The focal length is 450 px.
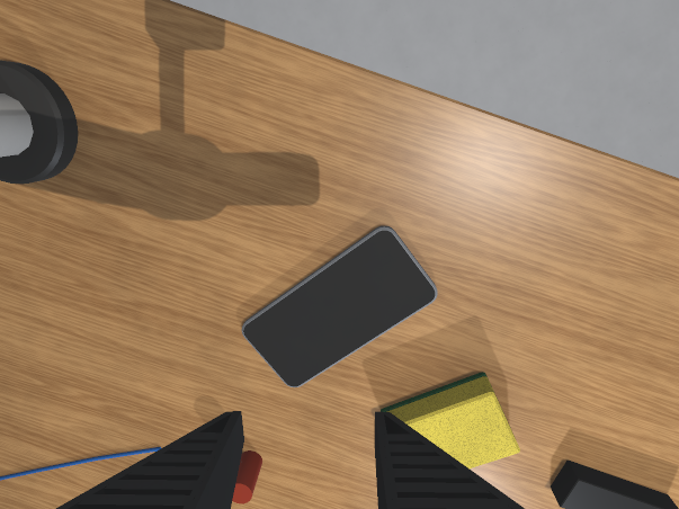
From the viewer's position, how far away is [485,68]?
113.8cm

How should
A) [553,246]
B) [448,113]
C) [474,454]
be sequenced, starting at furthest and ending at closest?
[474,454] → [553,246] → [448,113]

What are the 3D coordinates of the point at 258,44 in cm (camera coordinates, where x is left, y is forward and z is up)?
(5.8, 32.6, 15.1)

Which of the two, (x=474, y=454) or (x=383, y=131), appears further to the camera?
(x=474, y=454)

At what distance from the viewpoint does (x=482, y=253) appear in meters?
0.361

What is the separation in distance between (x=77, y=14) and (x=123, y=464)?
40.5 centimetres

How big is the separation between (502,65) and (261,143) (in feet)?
3.252

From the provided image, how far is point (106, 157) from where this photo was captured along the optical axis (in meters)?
0.358

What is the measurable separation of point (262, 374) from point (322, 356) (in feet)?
0.201

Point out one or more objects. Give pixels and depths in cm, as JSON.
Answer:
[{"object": "phone", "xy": [340, 307], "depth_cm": 37.5}, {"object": "block", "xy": [612, 497], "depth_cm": 39.4}, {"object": "sponge", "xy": [461, 420], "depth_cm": 37.2}, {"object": "cylinder", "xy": [247, 476], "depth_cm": 40.6}]

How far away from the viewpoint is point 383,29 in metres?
1.127

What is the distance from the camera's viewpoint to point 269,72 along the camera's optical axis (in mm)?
331

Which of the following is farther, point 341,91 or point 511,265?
point 511,265

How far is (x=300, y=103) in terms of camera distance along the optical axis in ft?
1.102

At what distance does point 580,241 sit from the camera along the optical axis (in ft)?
1.159

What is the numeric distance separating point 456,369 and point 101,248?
0.320 m

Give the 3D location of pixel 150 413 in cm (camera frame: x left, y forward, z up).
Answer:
(18.0, 43.1, -15.2)

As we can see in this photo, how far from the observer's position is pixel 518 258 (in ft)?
1.183
